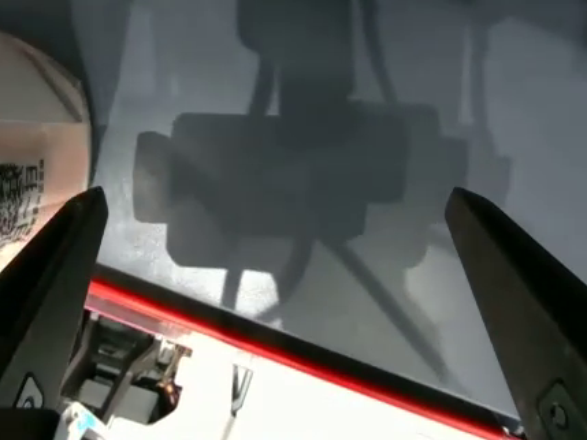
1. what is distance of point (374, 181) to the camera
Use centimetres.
Approx. 16.7 cm.
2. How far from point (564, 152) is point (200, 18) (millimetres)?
Approx. 135 mm.
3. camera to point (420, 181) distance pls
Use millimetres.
Approx. 167 mm.
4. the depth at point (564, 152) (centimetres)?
Approx. 16.7 cm.
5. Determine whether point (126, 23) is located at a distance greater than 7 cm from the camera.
Yes.
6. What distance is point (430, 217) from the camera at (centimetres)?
Approx. 17.0 cm.
